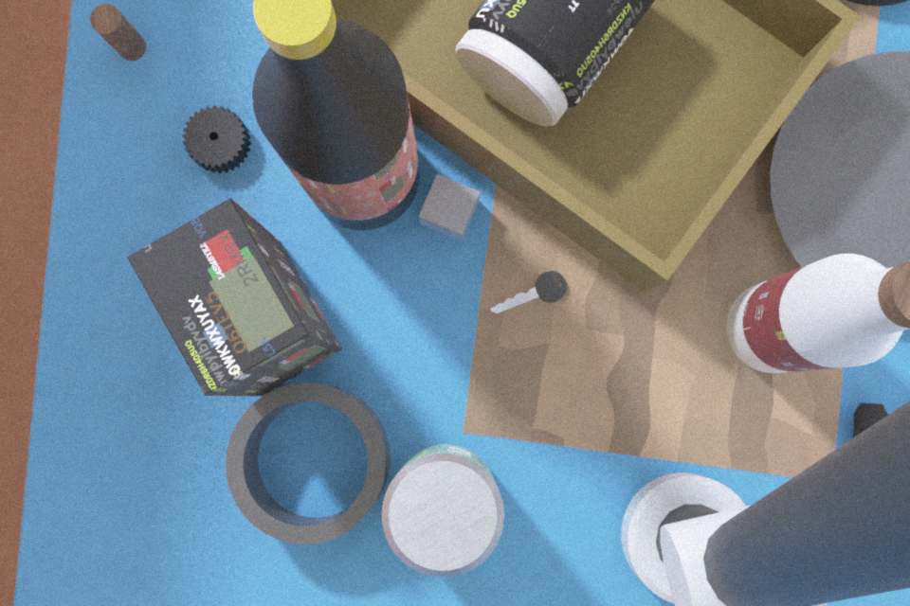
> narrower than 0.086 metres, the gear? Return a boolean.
true
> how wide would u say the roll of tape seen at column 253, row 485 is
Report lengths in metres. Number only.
0.100
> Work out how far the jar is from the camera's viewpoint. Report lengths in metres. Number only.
0.621
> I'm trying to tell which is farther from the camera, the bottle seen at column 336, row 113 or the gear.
gear
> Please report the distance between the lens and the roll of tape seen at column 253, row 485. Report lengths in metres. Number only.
0.656
